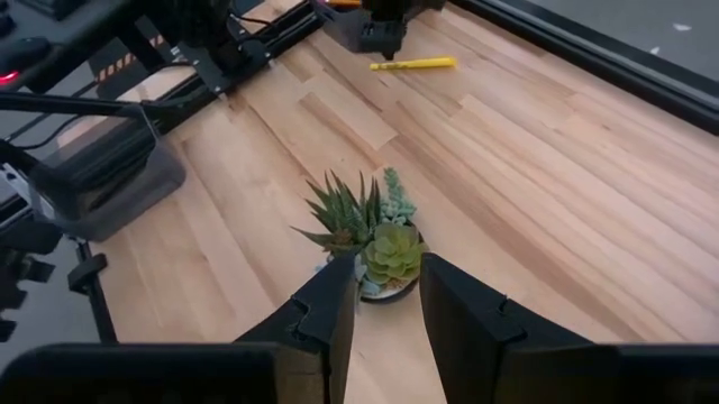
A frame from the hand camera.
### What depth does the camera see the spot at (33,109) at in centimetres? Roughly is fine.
51 centimeters

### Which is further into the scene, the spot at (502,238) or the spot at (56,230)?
the spot at (56,230)

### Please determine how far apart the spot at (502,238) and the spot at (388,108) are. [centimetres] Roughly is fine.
26 centimeters

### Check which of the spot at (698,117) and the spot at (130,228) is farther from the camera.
the spot at (130,228)

